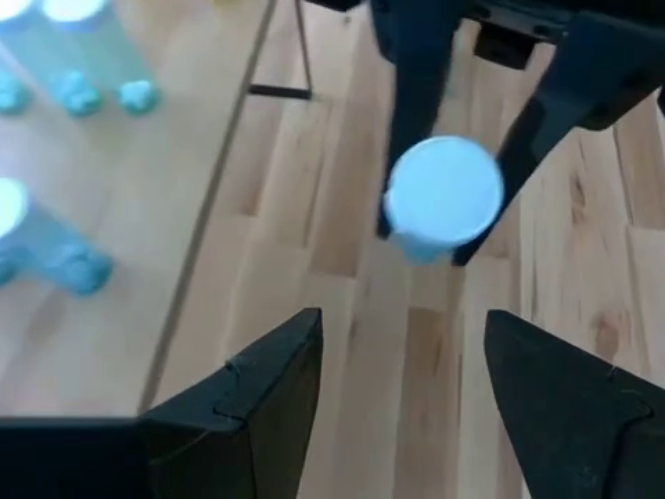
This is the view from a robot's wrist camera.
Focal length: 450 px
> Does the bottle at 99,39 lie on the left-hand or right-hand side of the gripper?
Left.
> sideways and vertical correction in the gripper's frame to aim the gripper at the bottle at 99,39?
13.7 centimetres left / 7.8 centimetres up.
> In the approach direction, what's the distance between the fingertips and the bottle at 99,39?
13.1 centimetres.
